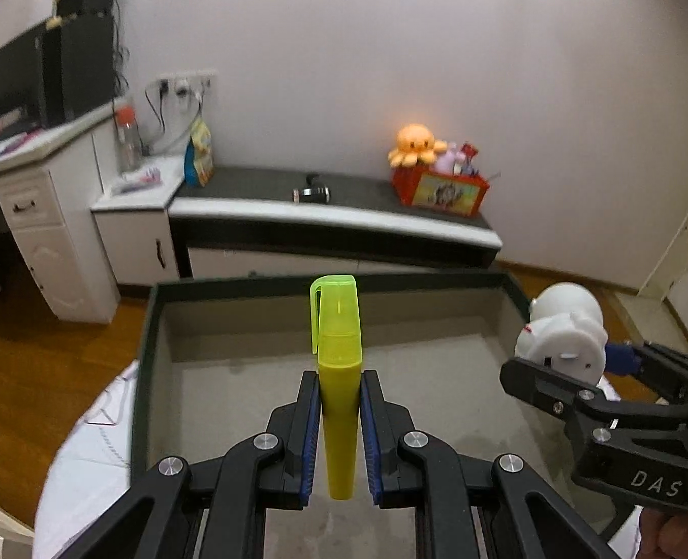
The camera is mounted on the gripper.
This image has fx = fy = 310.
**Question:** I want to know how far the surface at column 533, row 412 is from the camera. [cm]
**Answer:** 20.6 cm

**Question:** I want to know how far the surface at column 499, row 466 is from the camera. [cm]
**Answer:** 5.9 cm

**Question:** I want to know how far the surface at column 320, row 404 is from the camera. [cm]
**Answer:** 10.0 cm

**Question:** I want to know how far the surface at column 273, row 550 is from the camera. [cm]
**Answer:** 11.4 cm

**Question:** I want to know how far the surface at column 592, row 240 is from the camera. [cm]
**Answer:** 157.3 cm

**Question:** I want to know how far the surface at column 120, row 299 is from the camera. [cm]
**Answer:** 102.5 cm

